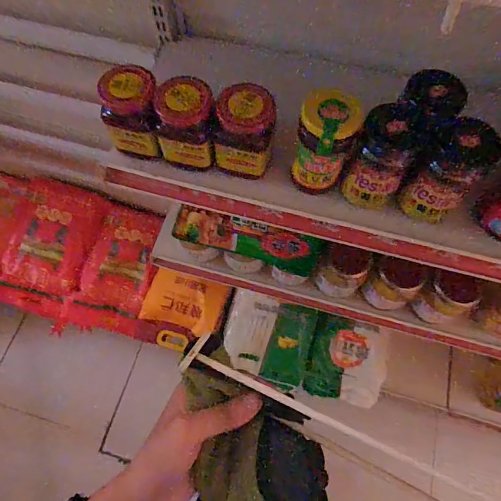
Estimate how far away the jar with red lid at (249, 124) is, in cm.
47.5
